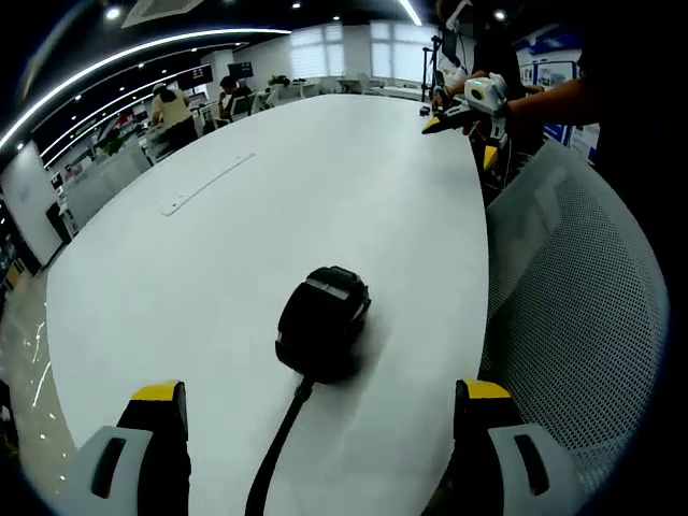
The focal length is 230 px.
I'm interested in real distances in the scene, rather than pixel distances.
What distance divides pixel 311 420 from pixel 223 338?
12.7 centimetres

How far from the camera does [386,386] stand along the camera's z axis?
182 millimetres

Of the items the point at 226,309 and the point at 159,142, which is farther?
the point at 159,142

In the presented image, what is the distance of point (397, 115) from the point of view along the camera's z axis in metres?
0.770

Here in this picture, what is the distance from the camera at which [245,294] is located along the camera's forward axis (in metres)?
0.256

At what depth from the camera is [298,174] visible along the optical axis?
0.433 m

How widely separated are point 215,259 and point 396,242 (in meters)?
0.251

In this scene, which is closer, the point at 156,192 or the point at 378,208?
the point at 378,208

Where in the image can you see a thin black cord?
[282, 441]

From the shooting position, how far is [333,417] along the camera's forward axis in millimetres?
169

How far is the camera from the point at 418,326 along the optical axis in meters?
0.215

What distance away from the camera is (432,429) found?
0.495ft

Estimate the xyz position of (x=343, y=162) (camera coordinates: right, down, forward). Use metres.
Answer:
(0.025, -0.238, 0.452)

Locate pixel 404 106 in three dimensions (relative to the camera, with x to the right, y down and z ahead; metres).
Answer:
(0.384, -0.878, 0.927)

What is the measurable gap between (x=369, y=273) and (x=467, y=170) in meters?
0.398

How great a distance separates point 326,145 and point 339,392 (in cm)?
56.5

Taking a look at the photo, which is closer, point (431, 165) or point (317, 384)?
point (317, 384)

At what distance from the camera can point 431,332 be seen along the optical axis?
209mm
